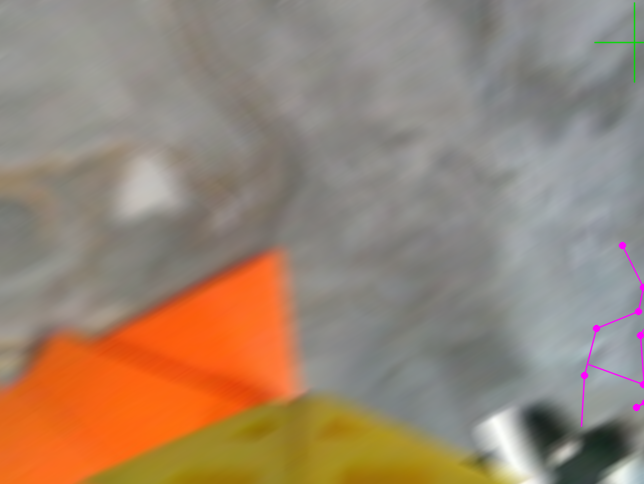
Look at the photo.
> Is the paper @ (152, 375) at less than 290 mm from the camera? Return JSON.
{"result": true}
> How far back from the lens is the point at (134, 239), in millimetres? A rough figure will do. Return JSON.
{"result_mm": 157}
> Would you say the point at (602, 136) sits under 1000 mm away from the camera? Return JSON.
{"result": true}
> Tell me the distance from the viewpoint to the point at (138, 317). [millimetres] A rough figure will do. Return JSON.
{"result_mm": 162}
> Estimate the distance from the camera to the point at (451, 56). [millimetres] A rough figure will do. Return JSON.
{"result_mm": 263}
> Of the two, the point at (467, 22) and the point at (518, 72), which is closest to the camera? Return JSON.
{"result": "point at (467, 22)"}
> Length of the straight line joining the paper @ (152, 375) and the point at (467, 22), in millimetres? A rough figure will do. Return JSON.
{"result_mm": 206}
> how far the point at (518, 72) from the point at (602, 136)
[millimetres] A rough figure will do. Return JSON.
{"result_mm": 154}
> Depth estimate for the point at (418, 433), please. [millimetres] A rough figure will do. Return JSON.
{"result_mm": 296}
